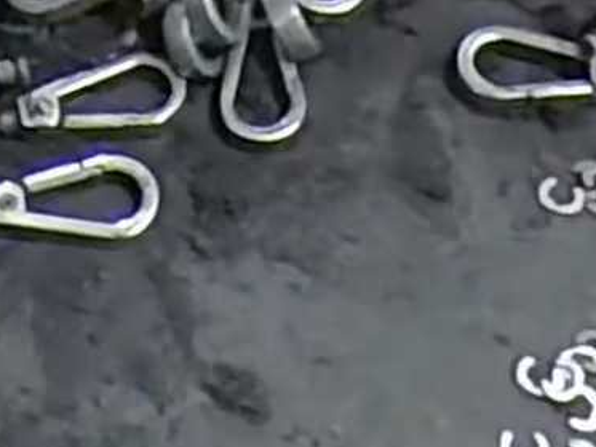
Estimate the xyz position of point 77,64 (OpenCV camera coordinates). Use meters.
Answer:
(-0.041, -0.030, 0.217)

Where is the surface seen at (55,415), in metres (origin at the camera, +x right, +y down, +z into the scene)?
(-0.041, 0.033, 0.196)

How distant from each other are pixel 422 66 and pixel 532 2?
27 millimetres

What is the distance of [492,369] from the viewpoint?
205 mm

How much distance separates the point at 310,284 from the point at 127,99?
49mm

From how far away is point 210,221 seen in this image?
212mm

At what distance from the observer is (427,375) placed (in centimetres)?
20.4

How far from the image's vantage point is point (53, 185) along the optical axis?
0.209 m

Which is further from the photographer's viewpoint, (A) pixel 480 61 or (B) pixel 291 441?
(A) pixel 480 61

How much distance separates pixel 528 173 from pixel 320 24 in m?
0.048

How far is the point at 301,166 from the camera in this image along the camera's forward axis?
0.716ft

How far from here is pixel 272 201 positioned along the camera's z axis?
21.5 cm

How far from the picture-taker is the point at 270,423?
19.8cm

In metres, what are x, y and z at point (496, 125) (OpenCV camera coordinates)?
(0.036, -0.018, 0.225)

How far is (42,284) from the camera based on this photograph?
0.672ft

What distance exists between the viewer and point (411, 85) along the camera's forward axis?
0.747ft

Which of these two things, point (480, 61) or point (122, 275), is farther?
point (480, 61)

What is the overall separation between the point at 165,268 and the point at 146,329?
12 mm

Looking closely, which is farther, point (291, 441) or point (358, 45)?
point (358, 45)

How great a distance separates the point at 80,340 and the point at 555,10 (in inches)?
4.42

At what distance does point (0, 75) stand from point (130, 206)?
0.111 feet
